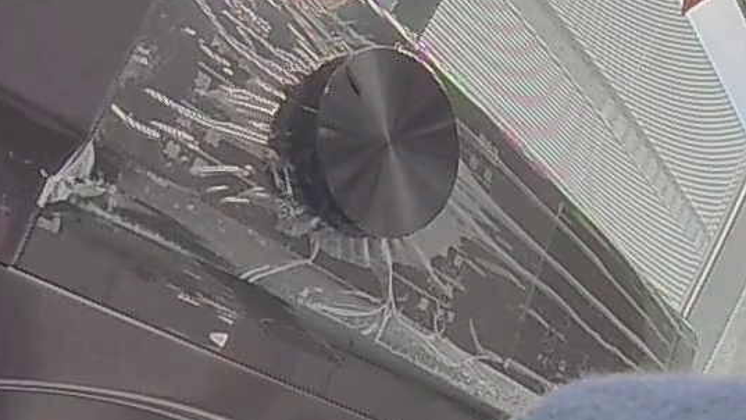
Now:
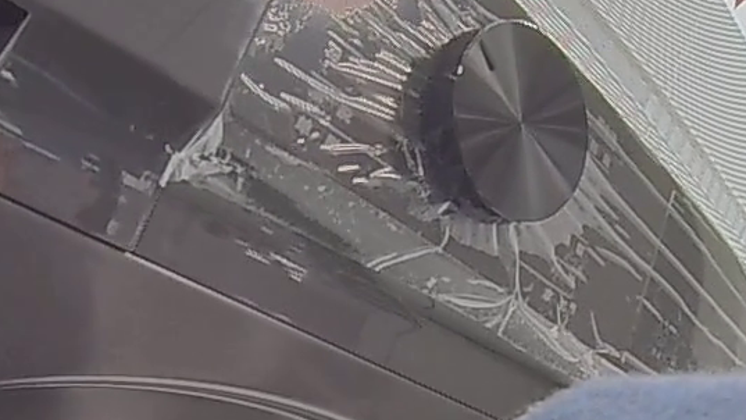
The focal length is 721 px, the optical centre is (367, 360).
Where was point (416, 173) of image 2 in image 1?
[285, 191]
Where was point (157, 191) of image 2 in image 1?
[36, 210]
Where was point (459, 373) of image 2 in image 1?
[336, 377]
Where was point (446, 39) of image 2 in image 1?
[316, 66]
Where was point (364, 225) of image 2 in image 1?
[234, 241]
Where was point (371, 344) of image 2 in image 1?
[248, 350]
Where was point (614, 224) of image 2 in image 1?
[496, 236]
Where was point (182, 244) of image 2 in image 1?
[62, 258]
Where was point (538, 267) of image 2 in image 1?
[413, 278]
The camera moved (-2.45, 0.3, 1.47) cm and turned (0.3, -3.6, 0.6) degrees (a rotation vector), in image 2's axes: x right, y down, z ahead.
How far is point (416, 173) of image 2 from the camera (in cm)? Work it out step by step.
In image 1: (285, 191)
Lens distortion: small
Without the rotation = (285, 191) rotated by (-0.3, 3.6, -0.6) degrees = (329, 196)
Parallax in x = 329 - 416 = -87 px
Pixels from centre = 329 - 367 = -38 px
Depth = (focal length * move right - pixels from centre * move ahead) / parallax = (721 * (-2.45) - (-38) * 1.47) / (-87) = (-1766.45 - (-55.86)) / (-87) = -1710.59 / (-87) = 19.7 cm
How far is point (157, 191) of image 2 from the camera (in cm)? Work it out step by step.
In image 1: (36, 210)
Lens distortion: too large to triangulate
Depth by eye: about 16.0 cm
